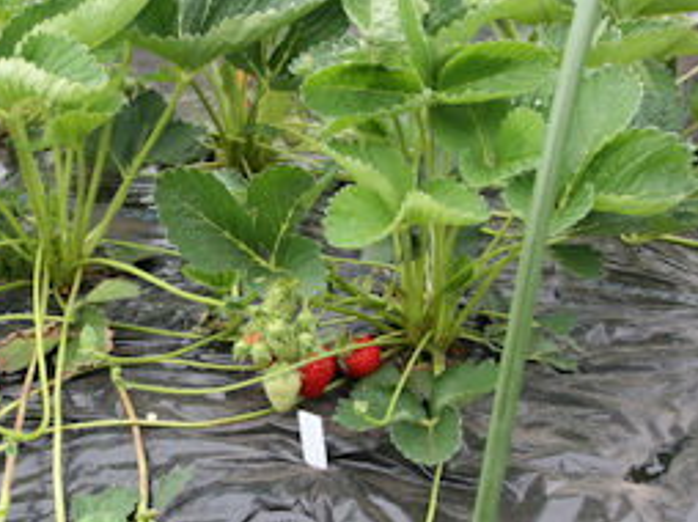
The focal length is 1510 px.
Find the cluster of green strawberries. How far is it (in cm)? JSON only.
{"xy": [298, 350], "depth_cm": 118.2}
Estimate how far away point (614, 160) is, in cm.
105.0
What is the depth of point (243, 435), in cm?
120.3
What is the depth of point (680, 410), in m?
1.183
